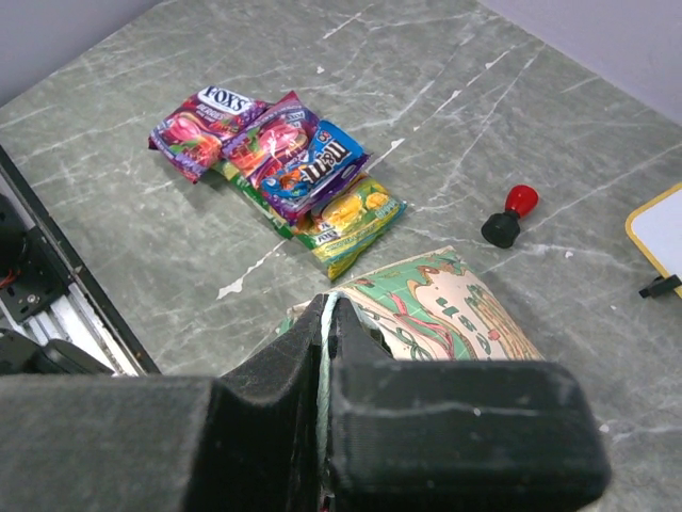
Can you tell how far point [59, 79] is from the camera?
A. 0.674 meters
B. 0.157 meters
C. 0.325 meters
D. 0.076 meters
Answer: A.
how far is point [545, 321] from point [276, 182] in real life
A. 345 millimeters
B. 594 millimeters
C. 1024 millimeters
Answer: A.
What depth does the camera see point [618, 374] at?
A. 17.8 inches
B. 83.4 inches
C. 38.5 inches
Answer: A.
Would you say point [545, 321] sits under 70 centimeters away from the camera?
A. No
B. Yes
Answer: B.
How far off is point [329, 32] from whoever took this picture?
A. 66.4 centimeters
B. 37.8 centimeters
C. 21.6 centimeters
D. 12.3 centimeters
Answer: A.
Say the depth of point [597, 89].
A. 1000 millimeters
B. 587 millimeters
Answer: B.
